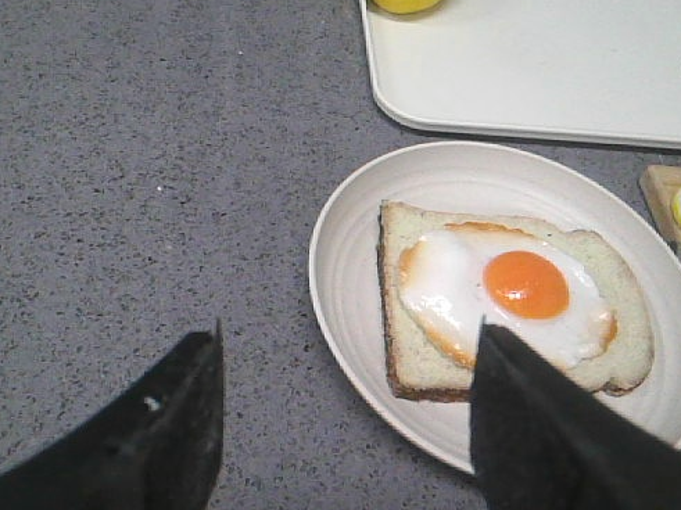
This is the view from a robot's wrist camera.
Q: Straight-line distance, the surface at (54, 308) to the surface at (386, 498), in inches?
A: roughly 6.6 in
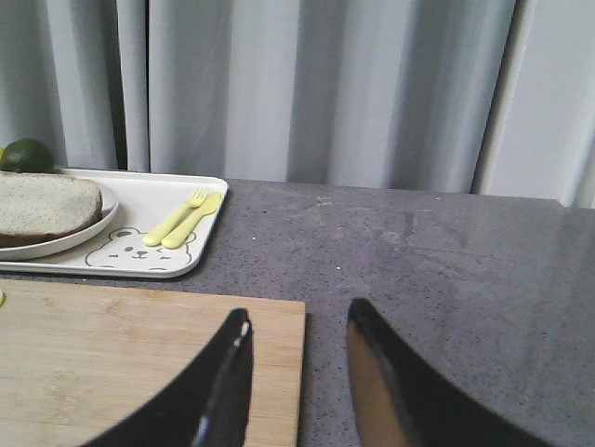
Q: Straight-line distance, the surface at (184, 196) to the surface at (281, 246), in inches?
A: roughly 7.4 in
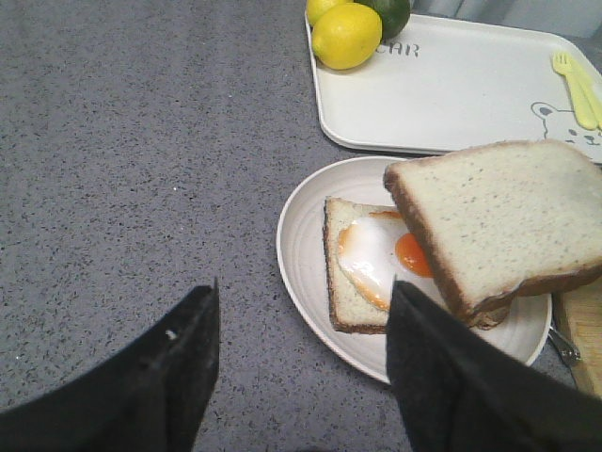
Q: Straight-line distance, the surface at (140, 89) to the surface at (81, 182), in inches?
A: roughly 4.9 in
